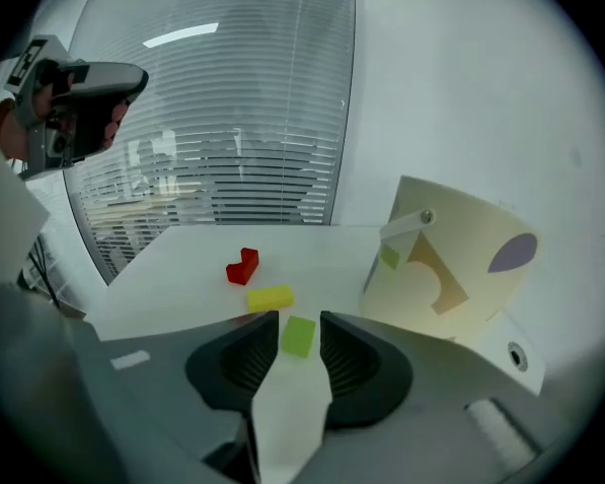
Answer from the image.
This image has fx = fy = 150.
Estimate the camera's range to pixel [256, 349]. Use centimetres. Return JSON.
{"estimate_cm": 7.6}
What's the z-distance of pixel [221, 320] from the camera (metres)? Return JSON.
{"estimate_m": 0.177}
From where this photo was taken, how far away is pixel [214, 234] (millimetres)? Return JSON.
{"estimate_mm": 355}
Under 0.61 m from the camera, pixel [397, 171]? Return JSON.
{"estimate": true}
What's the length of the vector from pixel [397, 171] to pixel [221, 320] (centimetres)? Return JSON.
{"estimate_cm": 57.6}
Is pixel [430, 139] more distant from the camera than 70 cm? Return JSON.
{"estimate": false}
